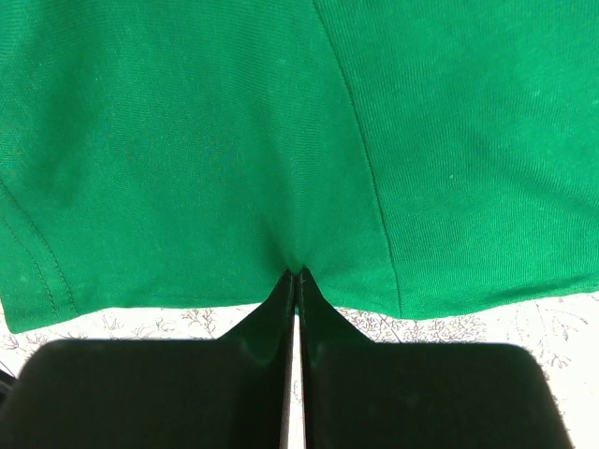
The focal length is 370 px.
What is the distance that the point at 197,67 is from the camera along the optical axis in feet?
0.343

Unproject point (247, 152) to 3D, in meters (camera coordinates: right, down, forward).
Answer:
(-0.017, -0.024, 0.119)

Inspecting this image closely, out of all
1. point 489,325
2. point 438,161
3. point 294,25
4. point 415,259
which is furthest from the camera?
point 489,325

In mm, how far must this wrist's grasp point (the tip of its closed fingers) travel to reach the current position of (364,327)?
49

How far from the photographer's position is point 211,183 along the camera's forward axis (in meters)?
0.126

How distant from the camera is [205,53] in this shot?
102 mm

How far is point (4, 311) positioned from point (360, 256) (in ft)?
0.512

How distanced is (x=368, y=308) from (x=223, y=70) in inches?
4.31

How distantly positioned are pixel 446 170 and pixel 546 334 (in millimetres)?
114

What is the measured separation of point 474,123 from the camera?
0.364 feet

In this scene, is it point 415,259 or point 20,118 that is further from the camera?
point 415,259

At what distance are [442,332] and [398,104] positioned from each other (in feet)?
0.383

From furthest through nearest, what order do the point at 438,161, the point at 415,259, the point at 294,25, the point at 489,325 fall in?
the point at 489,325 > the point at 415,259 > the point at 438,161 > the point at 294,25

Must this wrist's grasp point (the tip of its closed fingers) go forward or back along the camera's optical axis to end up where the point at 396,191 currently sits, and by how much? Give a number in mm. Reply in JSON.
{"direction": "back", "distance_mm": 24}

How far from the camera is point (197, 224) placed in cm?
13.5

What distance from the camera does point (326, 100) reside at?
0.107 meters

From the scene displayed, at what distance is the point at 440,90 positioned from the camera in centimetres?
10.6

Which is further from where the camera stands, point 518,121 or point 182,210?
point 182,210

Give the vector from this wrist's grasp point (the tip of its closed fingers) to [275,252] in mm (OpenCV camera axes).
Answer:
(-8, -10, -8)

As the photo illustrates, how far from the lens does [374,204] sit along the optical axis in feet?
0.421

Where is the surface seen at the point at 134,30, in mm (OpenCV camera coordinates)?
(-45, -54, 99)

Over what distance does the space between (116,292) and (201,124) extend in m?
0.086

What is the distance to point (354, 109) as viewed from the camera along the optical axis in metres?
0.109

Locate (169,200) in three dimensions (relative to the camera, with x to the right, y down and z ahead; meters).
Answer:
(-0.046, -0.010, 0.130)

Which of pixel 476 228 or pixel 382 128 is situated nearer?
pixel 382 128

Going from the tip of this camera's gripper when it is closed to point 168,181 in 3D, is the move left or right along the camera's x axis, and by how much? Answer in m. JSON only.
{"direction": "left", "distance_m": 0.044}

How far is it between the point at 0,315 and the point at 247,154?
0.482 ft
